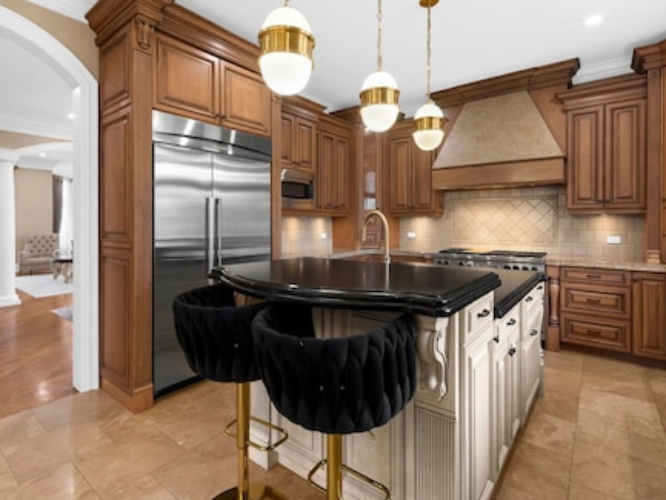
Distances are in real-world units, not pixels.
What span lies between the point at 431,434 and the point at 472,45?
332 centimetres

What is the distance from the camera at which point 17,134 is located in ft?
17.2

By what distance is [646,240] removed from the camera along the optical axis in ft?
11.7

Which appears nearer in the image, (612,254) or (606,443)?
(606,443)

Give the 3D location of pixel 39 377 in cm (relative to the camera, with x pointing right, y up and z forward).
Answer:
(-240, -103, 297)

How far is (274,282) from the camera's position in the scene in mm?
1351

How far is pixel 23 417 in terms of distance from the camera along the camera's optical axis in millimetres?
2375

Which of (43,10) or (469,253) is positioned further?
(469,253)

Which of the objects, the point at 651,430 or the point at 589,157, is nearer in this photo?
the point at 651,430

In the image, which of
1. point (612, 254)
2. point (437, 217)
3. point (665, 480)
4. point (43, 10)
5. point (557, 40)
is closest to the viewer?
point (665, 480)

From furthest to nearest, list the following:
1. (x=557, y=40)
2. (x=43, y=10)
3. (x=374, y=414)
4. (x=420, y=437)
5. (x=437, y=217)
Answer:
(x=437, y=217), (x=557, y=40), (x=43, y=10), (x=420, y=437), (x=374, y=414)

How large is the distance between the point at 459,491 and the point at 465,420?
0.23m

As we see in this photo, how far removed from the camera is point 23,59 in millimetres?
3349

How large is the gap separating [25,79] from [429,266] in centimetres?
466

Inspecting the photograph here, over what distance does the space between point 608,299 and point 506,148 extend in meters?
1.74

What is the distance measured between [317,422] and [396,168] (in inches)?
170

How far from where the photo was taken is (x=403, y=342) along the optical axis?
1.12m

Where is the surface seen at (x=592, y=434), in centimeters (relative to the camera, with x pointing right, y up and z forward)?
(153, -109, 236)

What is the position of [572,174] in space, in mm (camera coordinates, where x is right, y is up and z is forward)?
(2389, 765, 3877)

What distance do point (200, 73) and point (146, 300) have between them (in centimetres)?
173

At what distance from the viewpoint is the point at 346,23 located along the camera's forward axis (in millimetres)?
2984

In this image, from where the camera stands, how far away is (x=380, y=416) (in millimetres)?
1054

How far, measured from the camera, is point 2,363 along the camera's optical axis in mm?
3244
